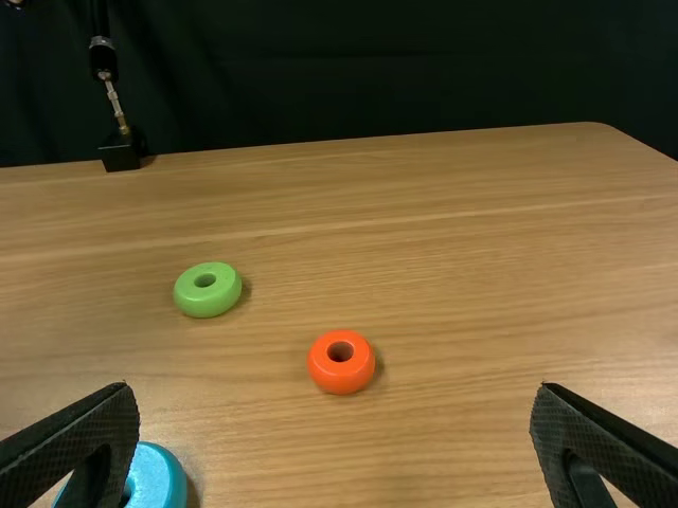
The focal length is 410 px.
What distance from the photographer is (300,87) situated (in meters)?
0.661

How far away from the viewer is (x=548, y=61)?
25.24 inches

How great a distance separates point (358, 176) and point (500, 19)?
0.353m

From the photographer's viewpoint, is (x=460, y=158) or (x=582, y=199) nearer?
(x=582, y=199)

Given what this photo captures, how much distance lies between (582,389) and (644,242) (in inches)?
7.84

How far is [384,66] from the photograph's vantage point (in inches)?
25.31

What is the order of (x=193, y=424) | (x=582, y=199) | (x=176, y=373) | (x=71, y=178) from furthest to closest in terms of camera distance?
1. (x=71, y=178)
2. (x=582, y=199)
3. (x=176, y=373)
4. (x=193, y=424)

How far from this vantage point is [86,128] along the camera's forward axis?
26.41 inches

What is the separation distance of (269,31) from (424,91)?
0.259 metres

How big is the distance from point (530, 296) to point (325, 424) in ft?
0.626

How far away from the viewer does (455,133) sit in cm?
60.2

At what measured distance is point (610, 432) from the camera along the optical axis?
0.068 metres

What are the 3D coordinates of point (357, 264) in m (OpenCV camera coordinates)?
(0.022, 0.007, 0.367)

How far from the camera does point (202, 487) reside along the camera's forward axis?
218 millimetres

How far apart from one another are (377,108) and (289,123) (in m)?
0.149

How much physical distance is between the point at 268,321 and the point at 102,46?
0.453 meters

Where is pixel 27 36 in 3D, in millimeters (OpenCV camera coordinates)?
(-445, -320, 593)

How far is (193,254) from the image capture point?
39.1cm

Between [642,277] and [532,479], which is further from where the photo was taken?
[642,277]

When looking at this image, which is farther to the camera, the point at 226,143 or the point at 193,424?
the point at 226,143

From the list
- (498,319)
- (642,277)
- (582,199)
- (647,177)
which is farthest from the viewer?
(647,177)

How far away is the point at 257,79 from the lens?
65.5 centimetres

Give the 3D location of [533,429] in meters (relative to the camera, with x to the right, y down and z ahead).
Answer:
(0.046, 0.040, 0.094)
